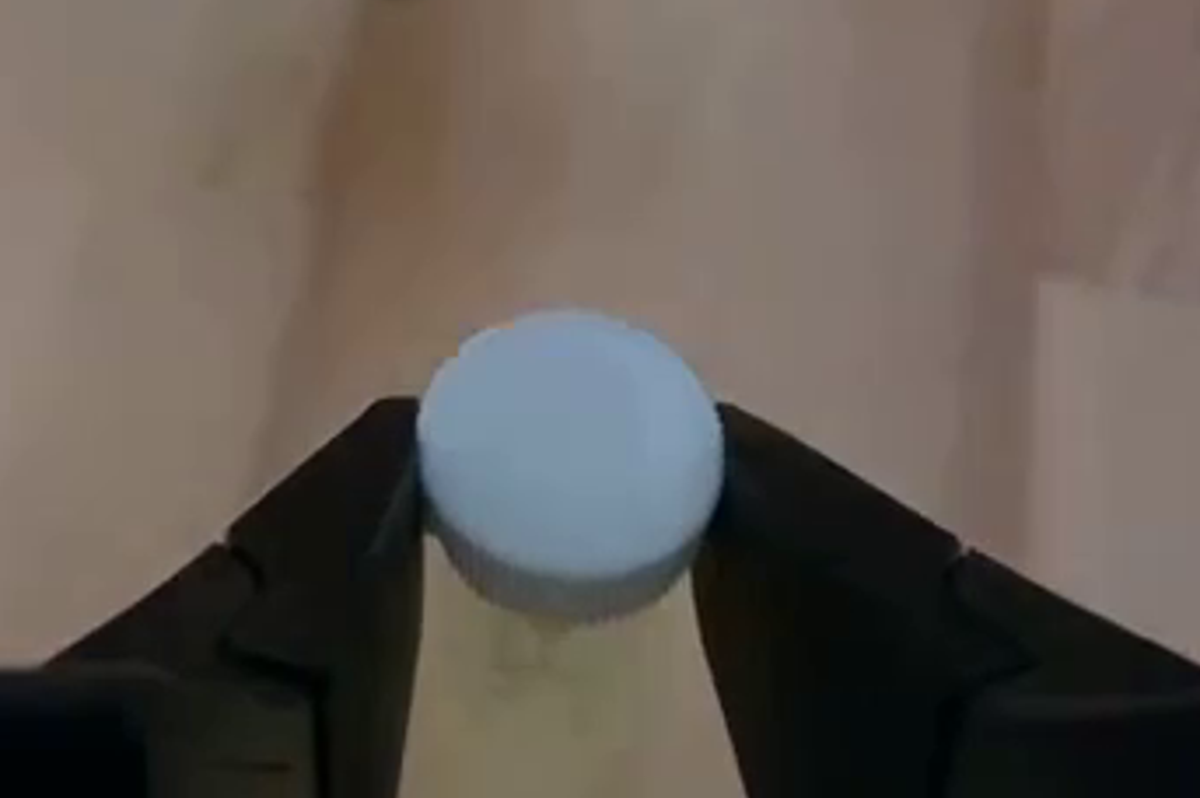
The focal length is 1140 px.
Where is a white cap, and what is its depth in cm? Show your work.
Position in the image: (565, 460)
Endpoints: (570, 309), (570, 621)
Size in the image = 621 - 309 = 312 px
True size ≈ 2.7 cm
Distance = focal length × true size / size in the image = 1140 × 2.7 / 312 = 9.9 cm
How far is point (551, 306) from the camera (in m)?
0.214
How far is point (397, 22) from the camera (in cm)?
23.2
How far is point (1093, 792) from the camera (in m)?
0.048
